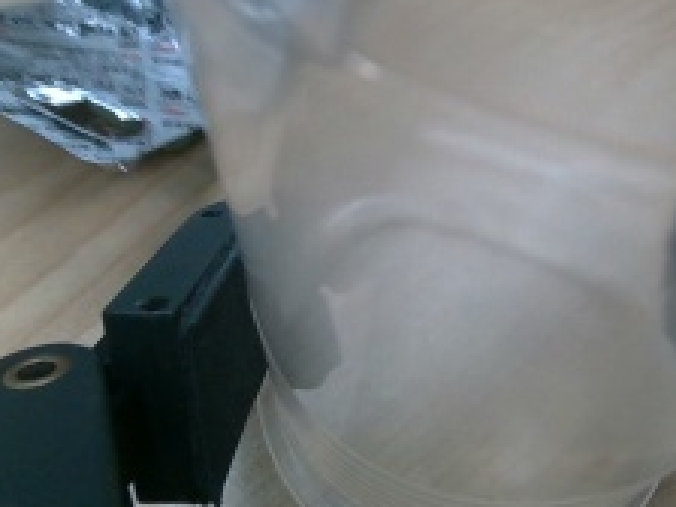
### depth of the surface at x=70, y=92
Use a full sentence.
Measured from the camera, the surface at x=70, y=92 is 12.1 cm away.

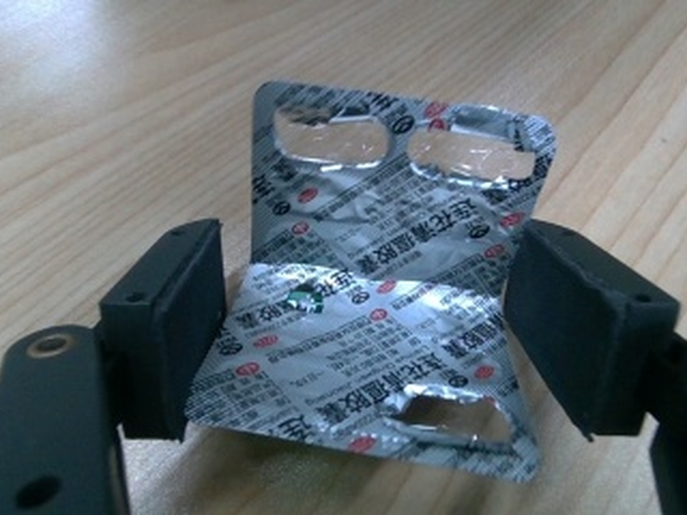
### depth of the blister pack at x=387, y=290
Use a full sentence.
Measured from the camera, the blister pack at x=387, y=290 is 9.3 cm away.

